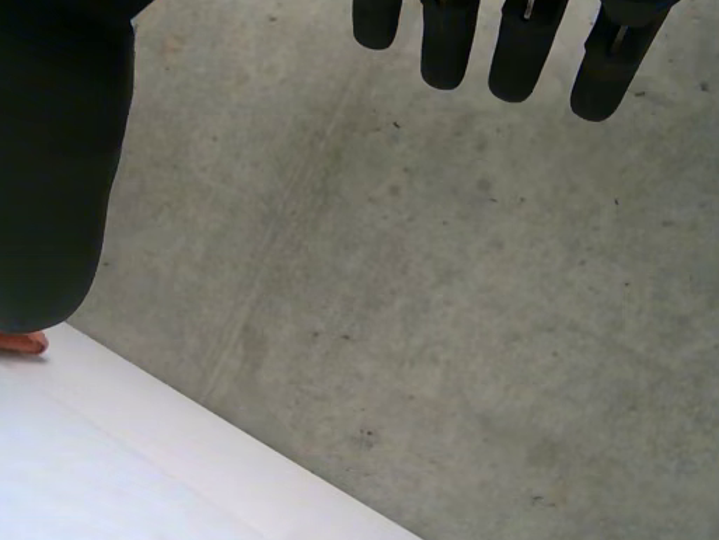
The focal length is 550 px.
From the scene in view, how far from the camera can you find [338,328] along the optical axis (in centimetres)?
67.8

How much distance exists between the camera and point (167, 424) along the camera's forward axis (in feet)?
2.02

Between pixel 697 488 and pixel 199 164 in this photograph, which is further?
pixel 199 164

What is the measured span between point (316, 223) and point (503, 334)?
0.856ft

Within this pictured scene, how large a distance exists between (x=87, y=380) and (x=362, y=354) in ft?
1.05

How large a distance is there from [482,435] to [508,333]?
12.2 centimetres

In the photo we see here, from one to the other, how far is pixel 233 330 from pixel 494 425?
340 mm

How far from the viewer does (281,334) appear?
27.33 inches

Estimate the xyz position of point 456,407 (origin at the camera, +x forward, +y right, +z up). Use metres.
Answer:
(0.646, 0.112, -0.160)

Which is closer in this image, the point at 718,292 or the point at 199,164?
the point at 718,292

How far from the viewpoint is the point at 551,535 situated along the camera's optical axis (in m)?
0.62

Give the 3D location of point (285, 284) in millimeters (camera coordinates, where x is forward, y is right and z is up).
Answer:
(695, -93, -18)

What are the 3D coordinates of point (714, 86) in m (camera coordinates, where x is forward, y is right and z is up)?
(0.598, 0.383, 0.199)

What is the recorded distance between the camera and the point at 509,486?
63.1 centimetres

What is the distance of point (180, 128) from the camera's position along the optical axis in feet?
2.40

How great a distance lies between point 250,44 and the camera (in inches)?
28.09

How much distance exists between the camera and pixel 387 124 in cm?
67.3

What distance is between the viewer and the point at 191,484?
0.52 m

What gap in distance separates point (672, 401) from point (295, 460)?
43.6 centimetres

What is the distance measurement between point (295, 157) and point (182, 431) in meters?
0.35
